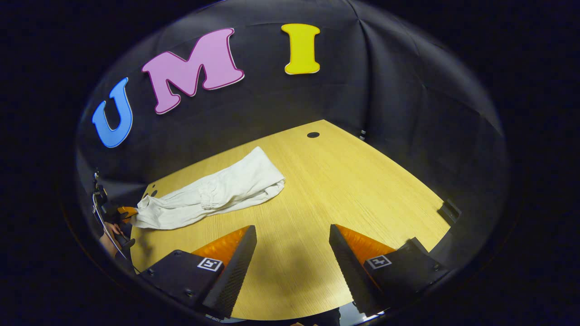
(1) how far away is the tabletop at (354,189) from the camera in this shot
I need it in millimetres. Answer in JSON.
Solution: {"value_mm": 362}
(2) Looking from the camera, how much further away is the spot at (232,112) than the spot at (370,199)? I need it in millimetres. Answer in JSON.
Solution: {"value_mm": 180}
(3) How far does the tabletop at (354,189) sit from the spot at (224,75)? I need it in millimetres. Answer in JSON.
Solution: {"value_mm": 586}
(4) So is the spot at (348,96) further from the camera than 490 mm, would you say? Answer in JSON.
Solution: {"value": true}
(5) How much further from the camera does the spot at (280,107) appear to be than the spot at (379,240)? I need it in millimetres. Answer in JSON.
Solution: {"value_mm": 350}
(6) How far does the camera sit from the spot at (242,224)? I need it in millimetres. Answer in JSON.
Solution: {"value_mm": 333}
(7) please estimate depth for the white trousers at (213,194)
I need it in millimetres. Answer in JSON.
Solution: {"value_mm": 365}
(8) I'd like to know the distance between the white trousers at (213,194) and the spot at (242,224). I need it in millimetres. Answer in JSON.
Solution: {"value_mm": 127}
